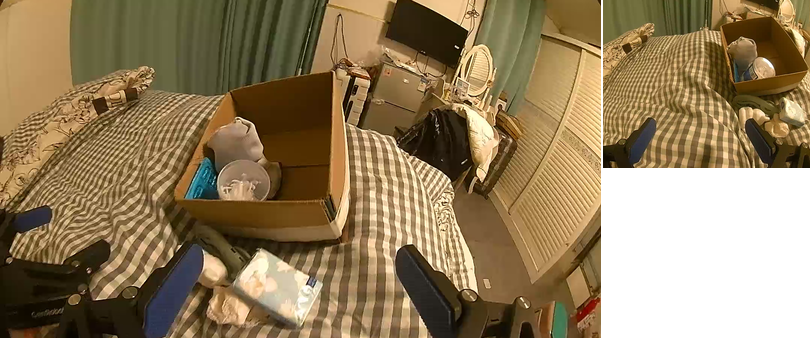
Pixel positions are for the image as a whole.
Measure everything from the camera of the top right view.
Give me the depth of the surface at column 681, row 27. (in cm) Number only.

193.4

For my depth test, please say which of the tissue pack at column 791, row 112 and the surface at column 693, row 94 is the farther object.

surface at column 693, row 94

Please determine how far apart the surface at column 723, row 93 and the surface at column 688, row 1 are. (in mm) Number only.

2069

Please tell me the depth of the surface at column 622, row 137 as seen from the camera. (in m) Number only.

0.176

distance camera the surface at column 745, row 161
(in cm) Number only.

13.6

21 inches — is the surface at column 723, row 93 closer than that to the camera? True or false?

True

